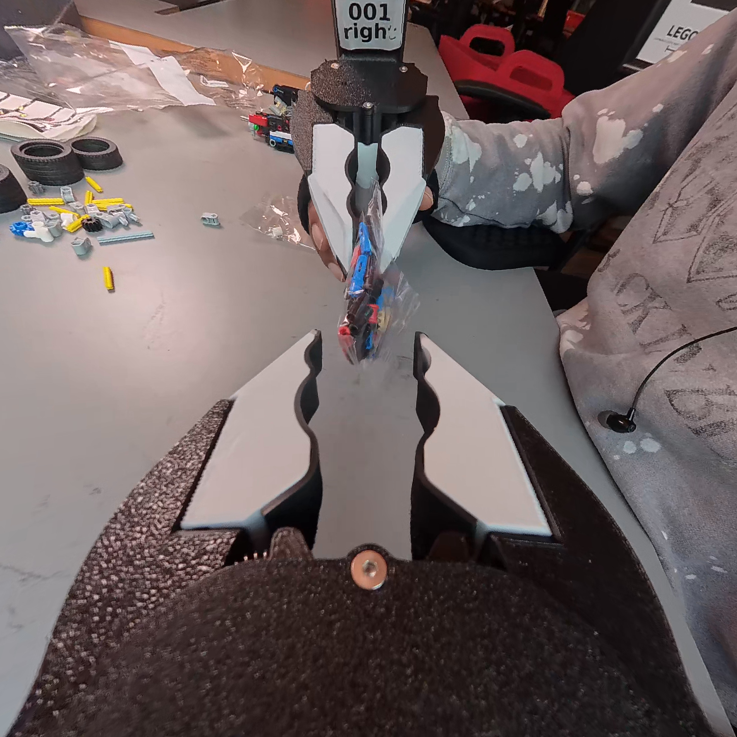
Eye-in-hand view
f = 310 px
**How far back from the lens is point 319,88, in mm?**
192 mm

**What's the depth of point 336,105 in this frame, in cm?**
18.7 cm

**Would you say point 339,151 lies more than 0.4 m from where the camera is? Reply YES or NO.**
NO

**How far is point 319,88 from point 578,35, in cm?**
133.3 cm

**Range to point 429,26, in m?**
2.261 m

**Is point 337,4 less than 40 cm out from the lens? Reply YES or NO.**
YES

